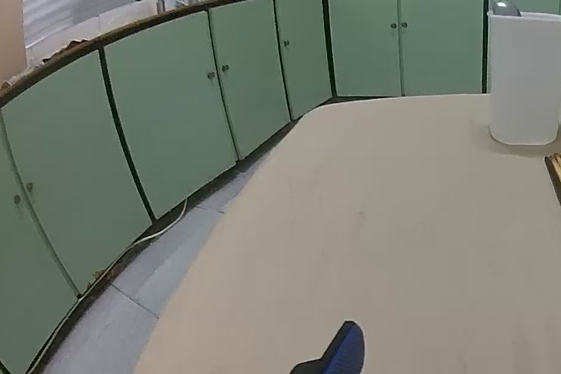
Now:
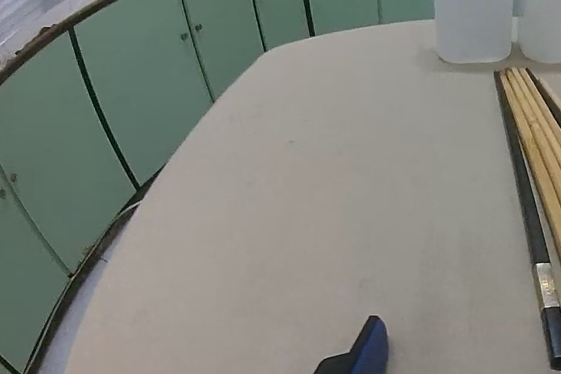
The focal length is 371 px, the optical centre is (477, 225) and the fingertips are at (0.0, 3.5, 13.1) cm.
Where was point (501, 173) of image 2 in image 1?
out of view
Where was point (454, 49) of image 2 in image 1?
[508, 133]
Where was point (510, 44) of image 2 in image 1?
[557, 127]
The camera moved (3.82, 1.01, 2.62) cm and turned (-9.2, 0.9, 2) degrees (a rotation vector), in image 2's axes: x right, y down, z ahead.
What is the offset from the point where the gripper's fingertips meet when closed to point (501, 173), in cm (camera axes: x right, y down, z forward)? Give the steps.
Same point in image 1: out of view, so can't triangulate
Depth ≈ 18.9 cm
Right of the camera = (x - centre x) · depth / focal length = (501 - 477) · 18.9 / 371 = 1.2 cm
Down from the camera = (y - centre y) · depth / focal length = (173 - 225) · 18.9 / 371 = -2.6 cm
From the fingertips = (right, down, depth) - fingertips = (1.2, -2.6, 18.9) - (0.0, 3.5, 13.1) = (1.2, -6.1, 5.8) cm
Between the fingers? no
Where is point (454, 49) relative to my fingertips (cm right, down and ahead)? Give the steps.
Same point in image 1: (508, 133)
Lens distortion: too large to triangulate
Depth ≈ 29.2 cm
Right of the camera ≈ -2.0 cm
Down from the camera ≈ -15.1 cm
From the fingertips = (right, down, depth) - fingertips = (-2.0, -15.1, 29.2) - (0.0, 3.5, 13.1) = (-2.0, -18.6, 16.1) cm
Between the fingers? no
